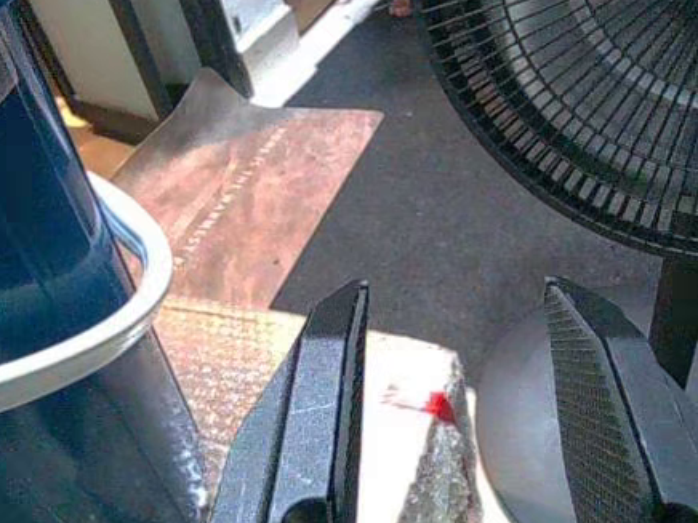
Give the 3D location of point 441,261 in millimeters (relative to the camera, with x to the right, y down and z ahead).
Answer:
(120, -1, 836)

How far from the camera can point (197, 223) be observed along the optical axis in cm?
96.8

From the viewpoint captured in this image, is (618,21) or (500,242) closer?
(618,21)

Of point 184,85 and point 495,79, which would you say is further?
point 184,85

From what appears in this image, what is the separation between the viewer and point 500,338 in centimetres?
72.8

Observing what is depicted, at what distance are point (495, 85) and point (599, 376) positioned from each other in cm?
29.9

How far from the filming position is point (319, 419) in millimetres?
78

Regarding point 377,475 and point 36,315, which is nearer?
point 36,315

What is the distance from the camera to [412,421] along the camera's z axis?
0.411 meters

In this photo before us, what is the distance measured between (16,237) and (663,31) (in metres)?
0.298

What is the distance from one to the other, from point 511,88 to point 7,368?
0.274 metres

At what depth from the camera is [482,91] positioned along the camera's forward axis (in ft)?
1.178

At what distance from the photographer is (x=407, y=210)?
91.5 centimetres

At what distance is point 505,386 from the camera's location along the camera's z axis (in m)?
0.682

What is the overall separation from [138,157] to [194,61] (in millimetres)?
206

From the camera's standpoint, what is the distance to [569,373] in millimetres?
99

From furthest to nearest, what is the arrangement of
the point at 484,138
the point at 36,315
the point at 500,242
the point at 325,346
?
1. the point at 500,242
2. the point at 484,138
3. the point at 36,315
4. the point at 325,346

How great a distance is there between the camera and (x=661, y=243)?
0.350 metres

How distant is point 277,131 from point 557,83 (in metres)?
0.814

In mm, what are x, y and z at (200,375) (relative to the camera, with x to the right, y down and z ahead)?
(-102, 78, 467)

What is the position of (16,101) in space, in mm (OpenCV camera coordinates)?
(-114, -55, 227)

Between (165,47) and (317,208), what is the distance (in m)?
0.405

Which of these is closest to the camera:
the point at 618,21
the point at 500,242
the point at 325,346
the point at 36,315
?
the point at 325,346
